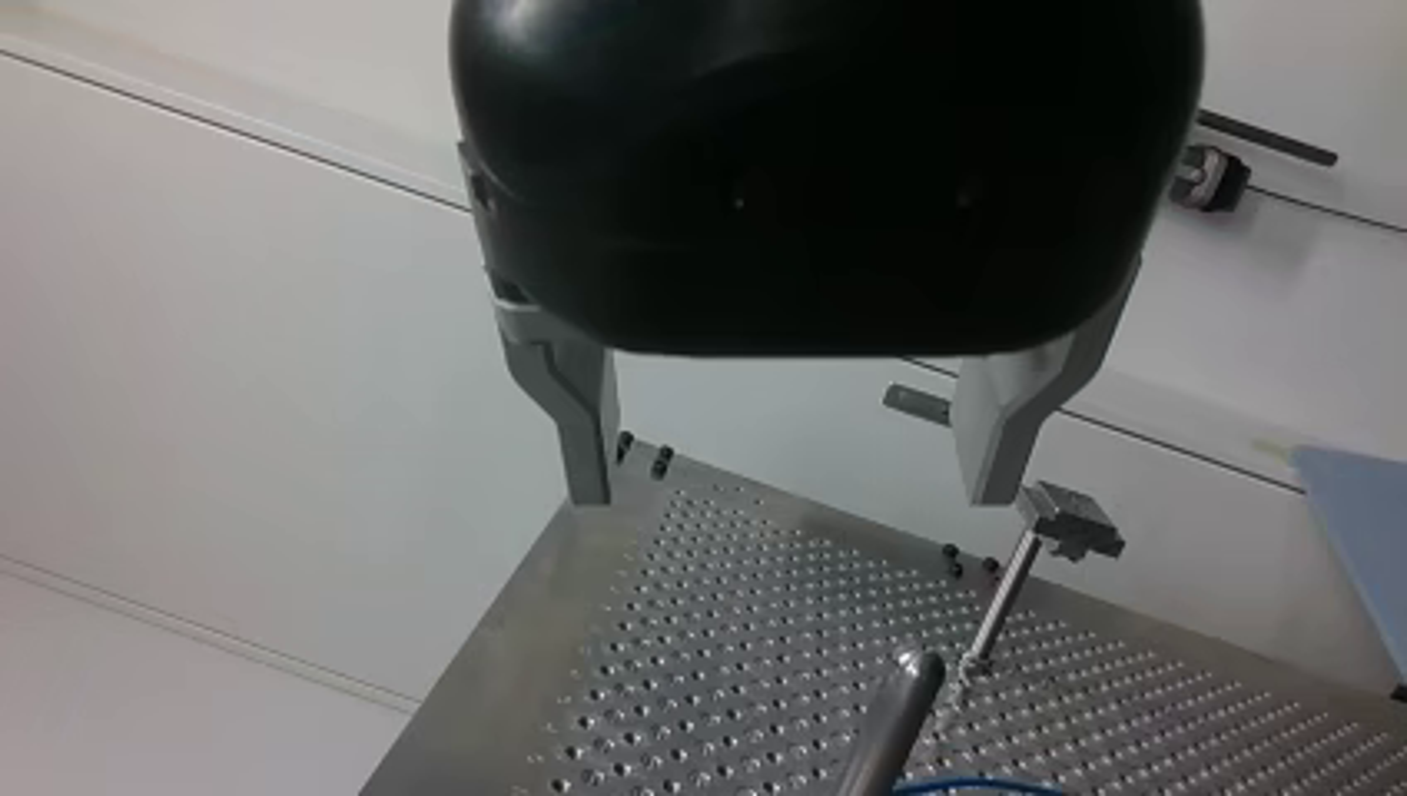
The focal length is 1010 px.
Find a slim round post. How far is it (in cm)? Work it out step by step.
Position in the image: (897, 711)
Opposite edges: (866, 714), (917, 737)
Size in the image = √((917 − 866)² + (737 − 714)²) = 56 px
Real size ≈ 1.2 cm
Depth = focal length × real size ÷ size in the image = 1010 × 1.2 ÷ 56 = 21.6 cm
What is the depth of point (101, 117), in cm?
116.0
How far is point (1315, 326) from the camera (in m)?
1.31
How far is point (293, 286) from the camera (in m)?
1.20
